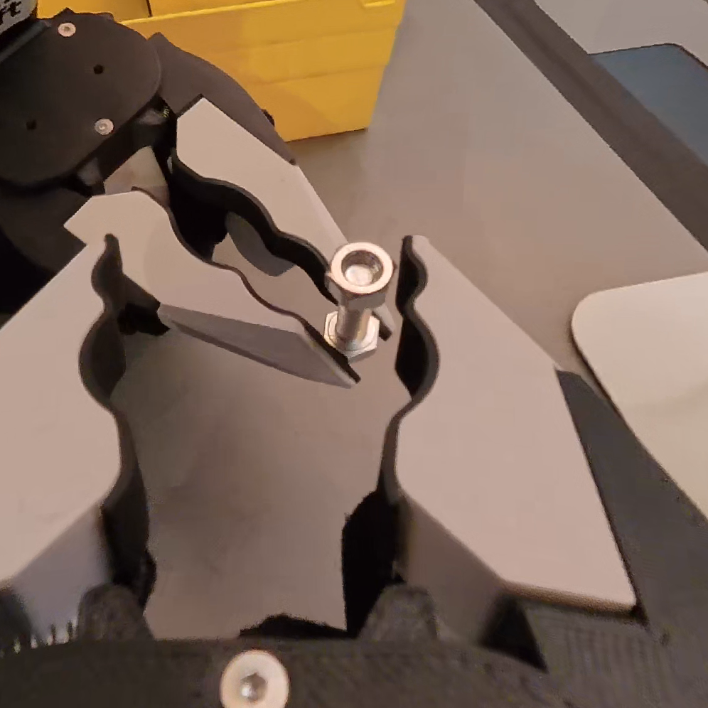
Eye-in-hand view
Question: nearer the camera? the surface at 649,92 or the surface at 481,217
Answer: The surface at 481,217

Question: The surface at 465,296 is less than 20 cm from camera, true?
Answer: Yes

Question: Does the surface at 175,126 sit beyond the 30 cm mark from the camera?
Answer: No

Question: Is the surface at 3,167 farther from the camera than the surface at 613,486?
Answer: Yes

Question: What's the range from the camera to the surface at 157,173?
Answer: Around 19.7 cm

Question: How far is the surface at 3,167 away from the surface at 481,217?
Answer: Around 26.7 cm

